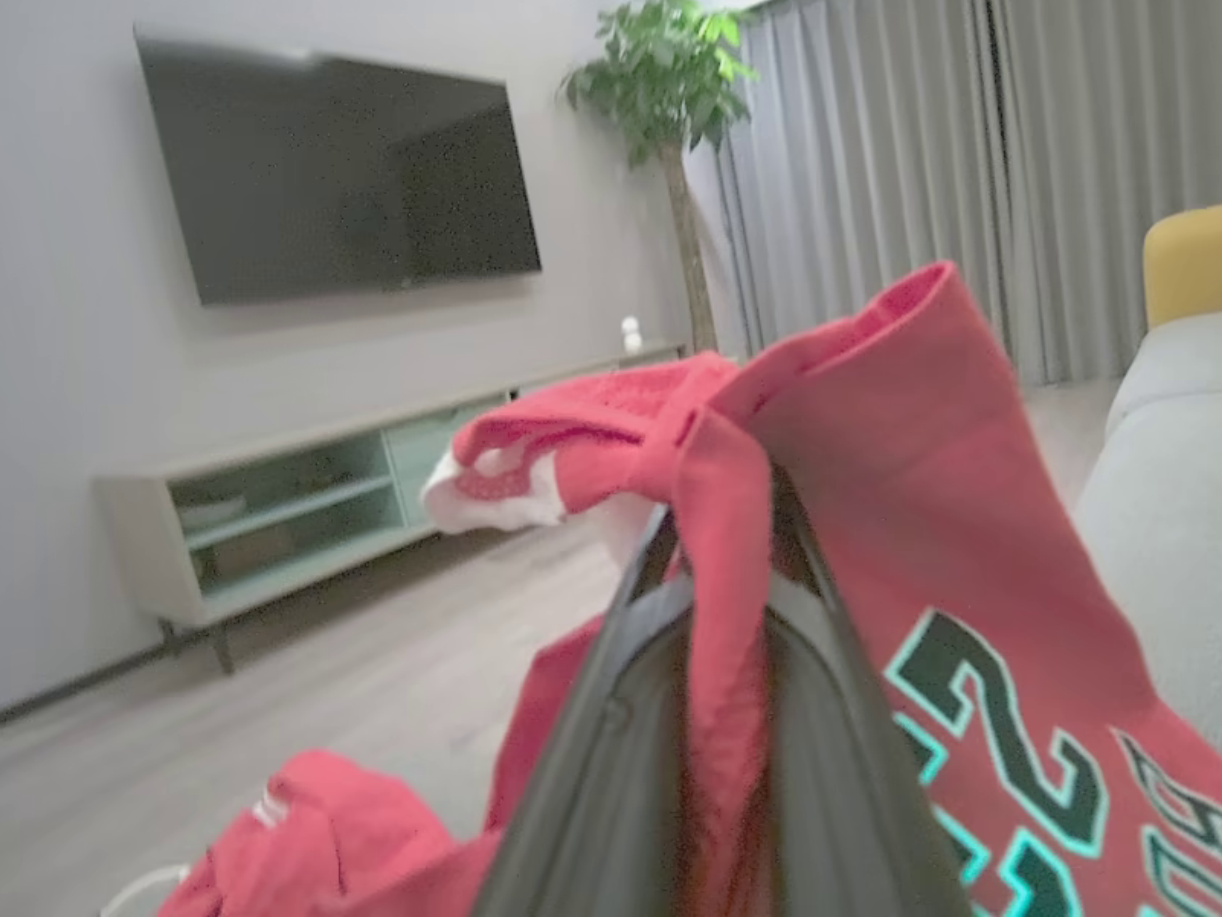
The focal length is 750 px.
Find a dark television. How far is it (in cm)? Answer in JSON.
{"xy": [342, 159], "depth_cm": 228.5}
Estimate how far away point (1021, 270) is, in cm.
339.3
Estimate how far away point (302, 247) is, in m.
2.173
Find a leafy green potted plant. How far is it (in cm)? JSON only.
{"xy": [667, 72], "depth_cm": 313.3}
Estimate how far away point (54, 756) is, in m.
1.492
